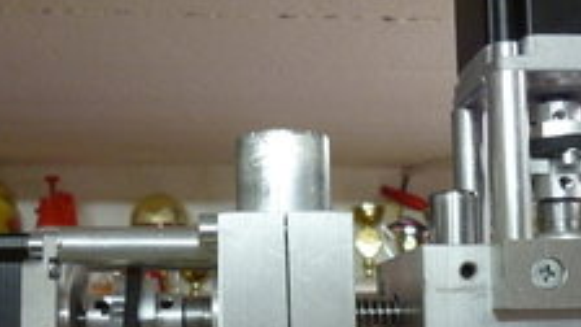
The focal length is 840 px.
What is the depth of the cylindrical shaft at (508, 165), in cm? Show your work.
Endpoints: (508, 68), (513, 240)
True size ≈ 5.4 cm
Size in pixels = √((513 - 508)² + (240 - 68)²) = 172 px
Depth = focal length × true size / size in pixels = 840 × 5.4 / 172 = 26.4 cm
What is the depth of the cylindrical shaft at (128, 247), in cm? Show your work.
Endpoints: (56, 247), (213, 248)
True size ≈ 5.3 cm
Size in pixels = √((213 - 56)² + (248 - 247)²) = 157 px
Depth = focal length × true size / size in pixels = 840 × 5.3 / 157 = 28.4 cm
